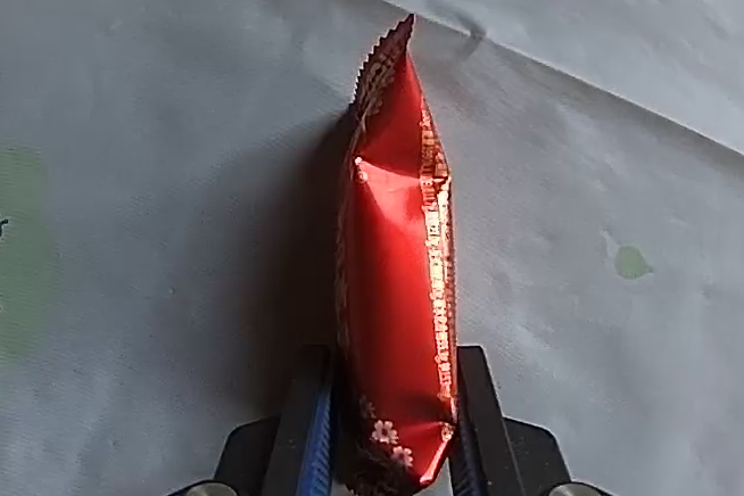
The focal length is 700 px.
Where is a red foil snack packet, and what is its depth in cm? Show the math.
Pixel: (395, 246)
Opposite edges: (337, 266), (453, 265)
Apparent span = sqrt((453 - 337)**2 + (266 - 265)**2) = 116 px
Physical span ~ 1.8 cm
Distance = focal length * physical span / apparent span = 700 * 1.8 / 116 = 10.9 cm
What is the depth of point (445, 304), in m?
0.11
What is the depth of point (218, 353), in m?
0.12
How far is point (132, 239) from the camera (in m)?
0.13
